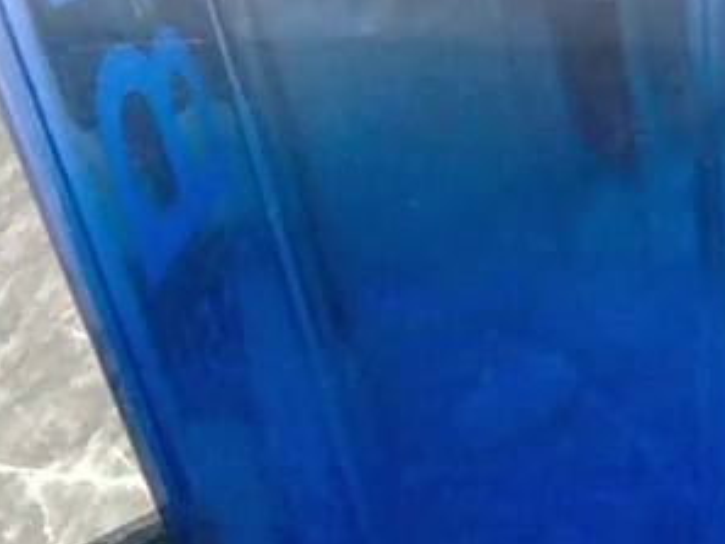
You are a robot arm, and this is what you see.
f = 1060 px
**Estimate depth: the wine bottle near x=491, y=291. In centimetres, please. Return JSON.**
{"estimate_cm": 9.1}

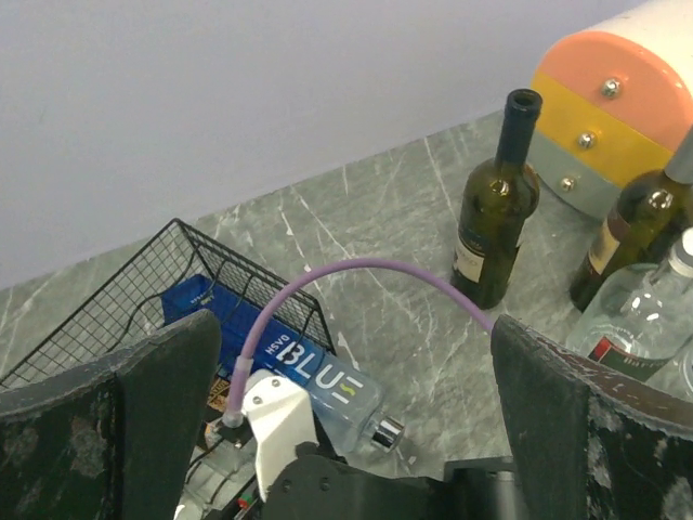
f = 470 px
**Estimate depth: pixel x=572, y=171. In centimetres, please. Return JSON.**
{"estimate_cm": 61.9}

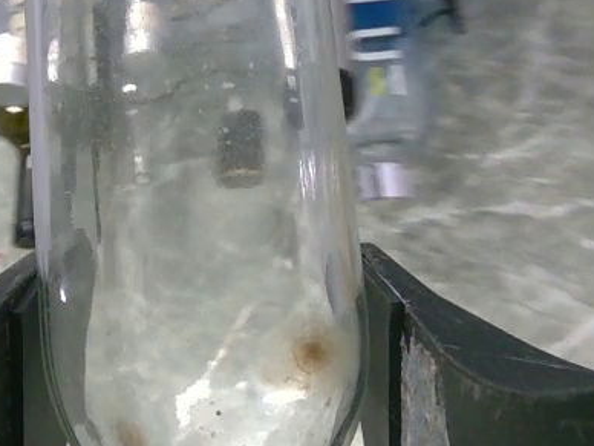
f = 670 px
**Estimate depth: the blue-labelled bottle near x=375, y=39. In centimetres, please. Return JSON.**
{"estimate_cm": 38.2}

